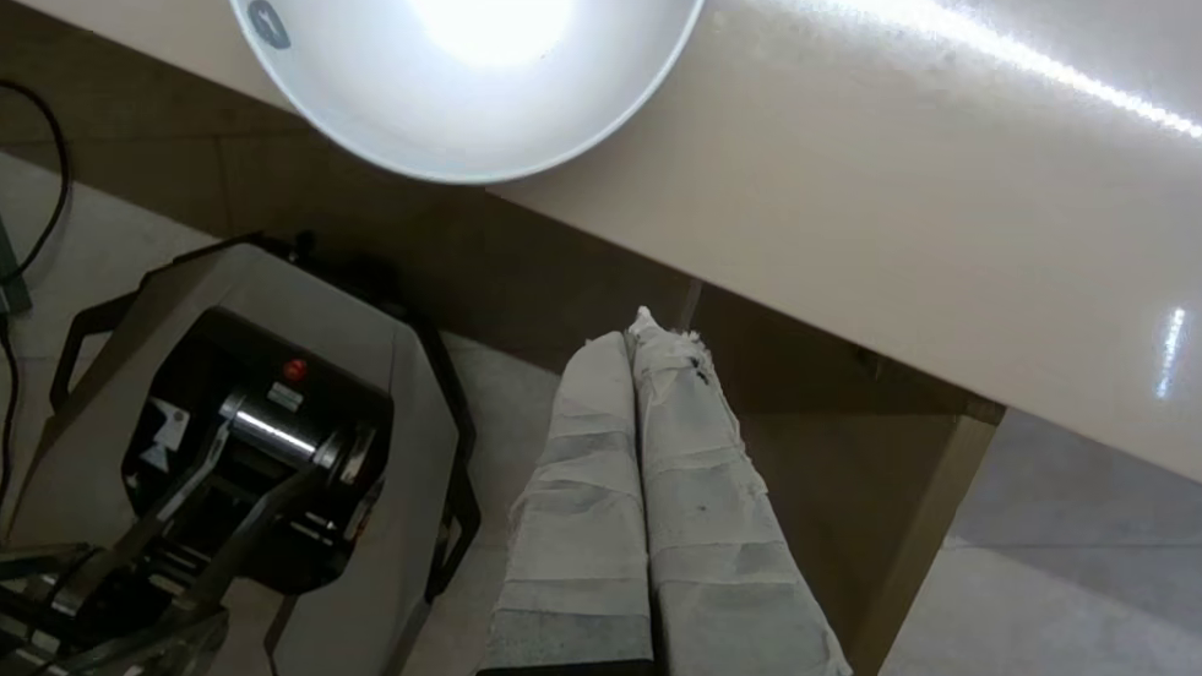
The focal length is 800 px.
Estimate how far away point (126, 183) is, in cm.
124.1
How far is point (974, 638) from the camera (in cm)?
136.1
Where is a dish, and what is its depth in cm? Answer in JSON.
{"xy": [467, 63], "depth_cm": 23.6}
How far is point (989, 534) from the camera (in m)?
1.307
